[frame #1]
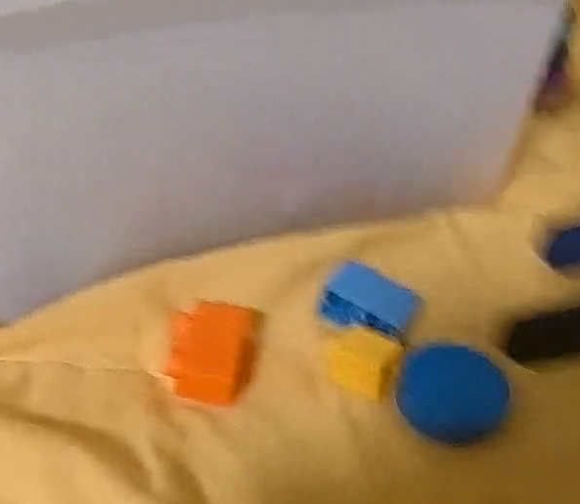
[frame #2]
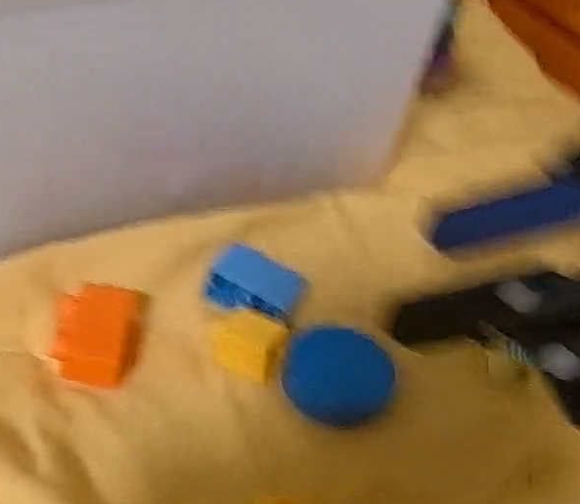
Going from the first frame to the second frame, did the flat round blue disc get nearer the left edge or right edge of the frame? Left edge
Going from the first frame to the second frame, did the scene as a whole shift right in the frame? No
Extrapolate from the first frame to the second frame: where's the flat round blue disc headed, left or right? Left
